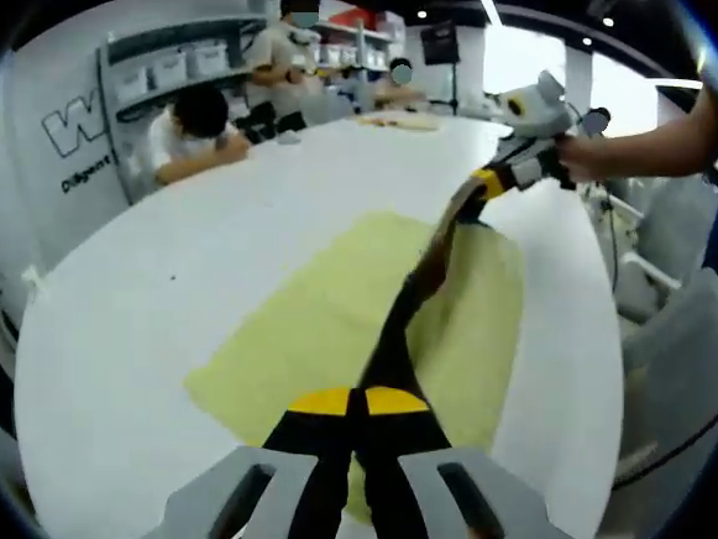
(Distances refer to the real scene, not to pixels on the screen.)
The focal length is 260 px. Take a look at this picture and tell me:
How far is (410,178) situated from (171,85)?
1.883 meters

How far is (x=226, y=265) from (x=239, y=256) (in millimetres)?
24

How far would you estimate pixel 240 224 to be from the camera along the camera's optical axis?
43.2cm

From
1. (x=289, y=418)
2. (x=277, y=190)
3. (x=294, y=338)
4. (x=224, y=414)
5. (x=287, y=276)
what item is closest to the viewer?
(x=289, y=418)

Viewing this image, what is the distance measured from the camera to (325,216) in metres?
0.430

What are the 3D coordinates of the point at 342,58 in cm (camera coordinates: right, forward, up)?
(-18.3, 247.7, 260.6)

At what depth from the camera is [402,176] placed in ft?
1.883

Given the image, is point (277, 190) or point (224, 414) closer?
point (224, 414)

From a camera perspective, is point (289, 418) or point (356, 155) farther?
point (356, 155)

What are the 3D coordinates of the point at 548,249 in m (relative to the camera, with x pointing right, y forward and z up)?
(0.309, 0.348, 0.034)

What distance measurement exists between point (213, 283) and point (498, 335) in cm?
34.5

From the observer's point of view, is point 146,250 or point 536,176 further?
point 146,250

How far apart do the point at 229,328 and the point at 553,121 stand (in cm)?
41.2

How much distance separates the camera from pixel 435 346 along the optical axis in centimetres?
22.3

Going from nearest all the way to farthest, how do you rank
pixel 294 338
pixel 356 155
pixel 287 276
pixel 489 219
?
1. pixel 294 338
2. pixel 287 276
3. pixel 489 219
4. pixel 356 155

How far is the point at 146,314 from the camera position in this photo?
0.265 meters

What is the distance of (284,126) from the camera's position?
1.288 metres

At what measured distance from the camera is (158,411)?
16.9 centimetres

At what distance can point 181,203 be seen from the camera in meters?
0.559

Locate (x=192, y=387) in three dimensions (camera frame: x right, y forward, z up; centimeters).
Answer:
(-15.9, 19.5, -11.2)

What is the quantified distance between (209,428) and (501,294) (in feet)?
1.064

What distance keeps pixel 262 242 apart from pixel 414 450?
36.8 cm

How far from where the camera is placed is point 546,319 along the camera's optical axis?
9.54 inches
